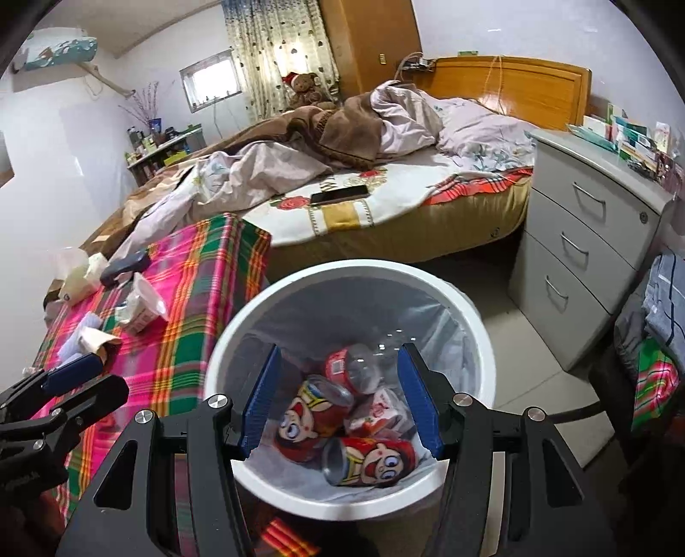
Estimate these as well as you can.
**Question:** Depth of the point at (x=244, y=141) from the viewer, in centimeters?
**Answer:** 75.4 cm.

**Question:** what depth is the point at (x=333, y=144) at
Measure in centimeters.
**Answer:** 77.3 cm.

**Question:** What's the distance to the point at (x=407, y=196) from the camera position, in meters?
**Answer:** 0.609 m.

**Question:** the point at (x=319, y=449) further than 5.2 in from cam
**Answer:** Yes.

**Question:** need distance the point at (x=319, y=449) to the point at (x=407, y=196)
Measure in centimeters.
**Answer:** 57.5 cm.

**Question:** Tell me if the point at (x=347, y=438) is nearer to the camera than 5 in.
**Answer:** No.

